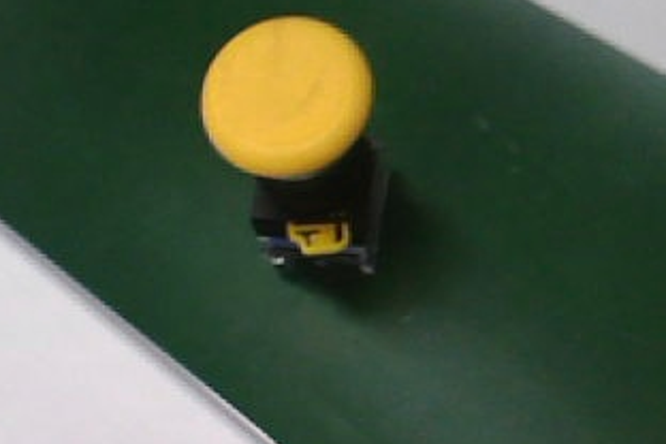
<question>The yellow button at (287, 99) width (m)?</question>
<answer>0.036 metres.</answer>
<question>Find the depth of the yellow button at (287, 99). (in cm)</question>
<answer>21.5 centimetres.</answer>
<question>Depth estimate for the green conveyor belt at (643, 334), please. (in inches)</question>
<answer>10.6 inches.</answer>
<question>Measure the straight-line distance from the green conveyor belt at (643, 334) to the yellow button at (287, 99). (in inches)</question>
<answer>4.6 inches.</answer>
